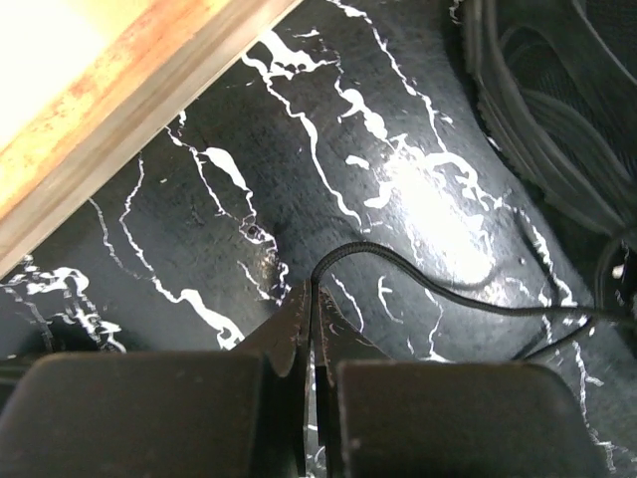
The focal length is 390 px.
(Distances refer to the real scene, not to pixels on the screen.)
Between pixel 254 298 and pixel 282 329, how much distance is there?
10.5cm

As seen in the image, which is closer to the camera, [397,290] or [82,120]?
[82,120]

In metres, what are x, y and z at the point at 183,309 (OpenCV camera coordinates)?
(-0.071, 0.035, 0.202)

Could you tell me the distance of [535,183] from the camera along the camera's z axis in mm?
186

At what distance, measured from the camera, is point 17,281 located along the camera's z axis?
0.649 feet

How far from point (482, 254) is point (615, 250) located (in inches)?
2.79

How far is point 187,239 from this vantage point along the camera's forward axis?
196mm

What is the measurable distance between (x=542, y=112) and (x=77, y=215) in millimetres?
217

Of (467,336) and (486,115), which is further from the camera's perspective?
(467,336)

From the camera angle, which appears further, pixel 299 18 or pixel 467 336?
pixel 467 336

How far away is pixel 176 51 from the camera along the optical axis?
0.134 m

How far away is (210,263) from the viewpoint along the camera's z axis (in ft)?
0.650

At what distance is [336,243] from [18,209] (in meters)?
0.134

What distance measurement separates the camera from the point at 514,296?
204mm

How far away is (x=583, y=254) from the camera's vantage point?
0.659ft

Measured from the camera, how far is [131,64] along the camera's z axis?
0.438ft

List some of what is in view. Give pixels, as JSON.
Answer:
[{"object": "thin black lace", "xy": [415, 272]}]

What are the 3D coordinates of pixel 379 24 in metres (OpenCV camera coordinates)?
(0.028, -0.102, 0.179)
